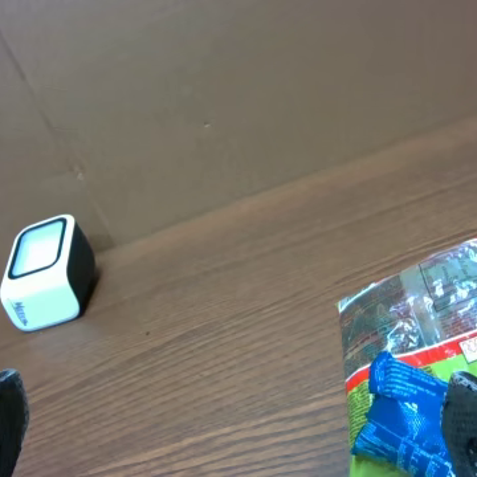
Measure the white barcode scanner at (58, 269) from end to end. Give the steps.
Real size ≈ 11.6 cm
Opposite edges: (0, 289), (94, 257)
Size in pixels = √((94 - 0)² + (289 - 257)²) = 99 px
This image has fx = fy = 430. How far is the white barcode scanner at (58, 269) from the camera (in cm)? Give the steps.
Depth = focal length × real size / size in pixels = 430 × 11.6 / 99 = 50.4 cm
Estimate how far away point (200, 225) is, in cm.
60.5
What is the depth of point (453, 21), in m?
0.549
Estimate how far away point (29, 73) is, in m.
0.539
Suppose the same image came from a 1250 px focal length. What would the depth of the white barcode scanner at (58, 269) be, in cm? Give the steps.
Depth = focal length × real size / size in pixels = 1250 × 11.6 / 99 = 146.5 cm
